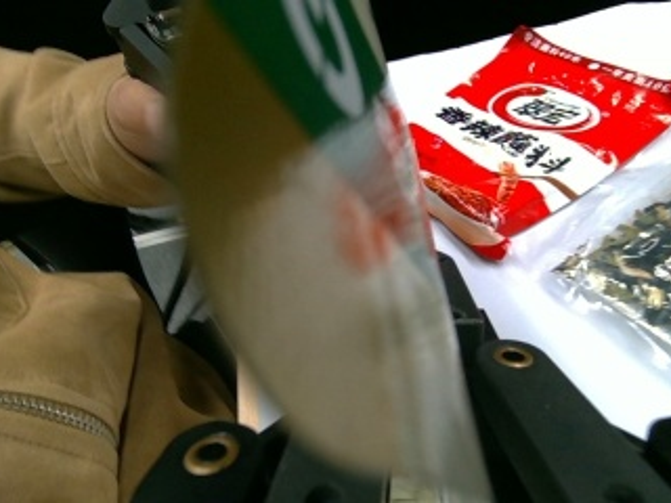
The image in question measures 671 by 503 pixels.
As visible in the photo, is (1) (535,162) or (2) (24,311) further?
(1) (535,162)

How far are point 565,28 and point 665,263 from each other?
0.315m

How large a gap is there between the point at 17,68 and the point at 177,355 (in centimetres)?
20.8

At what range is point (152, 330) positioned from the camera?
0.971 ft

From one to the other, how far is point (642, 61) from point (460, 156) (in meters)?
0.205

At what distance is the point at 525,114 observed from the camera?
1.119 feet

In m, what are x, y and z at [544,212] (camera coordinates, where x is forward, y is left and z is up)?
(0.273, -0.129, 0.024)

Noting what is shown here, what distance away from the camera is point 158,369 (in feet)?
0.891

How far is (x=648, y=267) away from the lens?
0.710 feet

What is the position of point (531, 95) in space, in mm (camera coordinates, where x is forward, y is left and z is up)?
(356, -158, 126)

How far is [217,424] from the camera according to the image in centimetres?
6.2

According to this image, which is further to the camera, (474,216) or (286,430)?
(474,216)

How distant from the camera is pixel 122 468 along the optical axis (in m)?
0.230

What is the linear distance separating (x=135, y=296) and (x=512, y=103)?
30.9cm

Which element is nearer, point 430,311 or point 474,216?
point 430,311

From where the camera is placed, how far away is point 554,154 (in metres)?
0.302

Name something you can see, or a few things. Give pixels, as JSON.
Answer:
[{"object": "pouch", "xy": [309, 239]}]

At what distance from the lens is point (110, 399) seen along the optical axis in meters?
0.206
